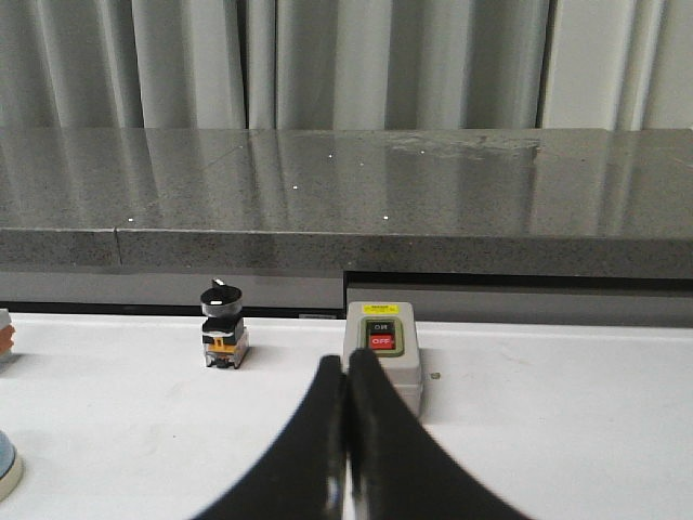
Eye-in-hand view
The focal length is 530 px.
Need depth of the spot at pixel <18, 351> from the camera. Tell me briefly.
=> 49.7 centimeters, roughly.
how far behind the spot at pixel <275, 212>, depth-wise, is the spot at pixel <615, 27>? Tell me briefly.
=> 40.6 centimeters behind.
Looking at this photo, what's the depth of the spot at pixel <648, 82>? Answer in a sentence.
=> The camera is 99.0 centimeters from the spot at pixel <648, 82>.
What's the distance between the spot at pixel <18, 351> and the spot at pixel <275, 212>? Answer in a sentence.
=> My estimate is 27.3 centimeters.
